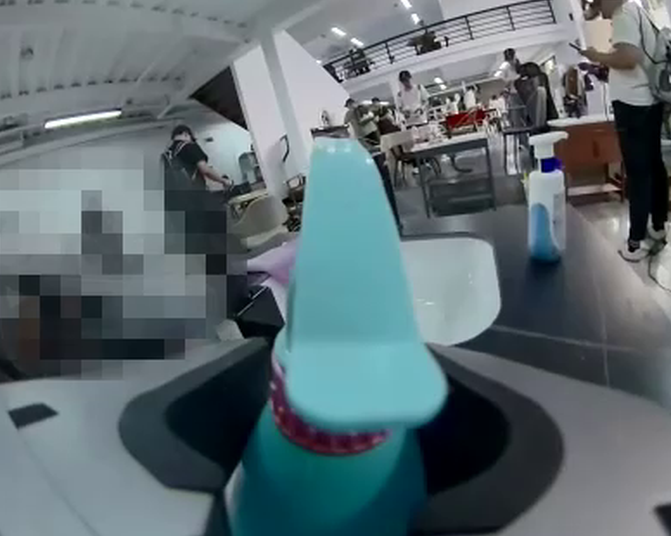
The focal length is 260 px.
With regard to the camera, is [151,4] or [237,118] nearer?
[151,4]

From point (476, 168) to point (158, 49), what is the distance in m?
4.050

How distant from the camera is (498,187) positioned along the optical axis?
7.556 feet

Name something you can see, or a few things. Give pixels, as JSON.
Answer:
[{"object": "teal bottle", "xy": [325, 464]}]

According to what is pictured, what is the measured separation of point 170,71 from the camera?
2873 millimetres

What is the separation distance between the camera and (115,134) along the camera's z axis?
358.2 cm

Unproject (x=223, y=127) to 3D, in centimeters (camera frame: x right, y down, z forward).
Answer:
(-249.2, -301.5, 491.3)

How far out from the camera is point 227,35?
7.438ft

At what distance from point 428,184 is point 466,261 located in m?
2.444

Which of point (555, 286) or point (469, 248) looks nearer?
point (555, 286)

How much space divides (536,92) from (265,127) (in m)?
3.590

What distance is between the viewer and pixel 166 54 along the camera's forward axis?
2354 mm

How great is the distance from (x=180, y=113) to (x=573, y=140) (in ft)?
20.528

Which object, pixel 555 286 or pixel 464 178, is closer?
pixel 555 286

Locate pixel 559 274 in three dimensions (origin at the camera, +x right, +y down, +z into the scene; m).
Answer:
(0.299, 0.021, 0.292)

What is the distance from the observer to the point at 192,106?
435.7 cm

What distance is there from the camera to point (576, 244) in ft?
1.066

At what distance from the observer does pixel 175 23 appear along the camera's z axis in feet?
5.584
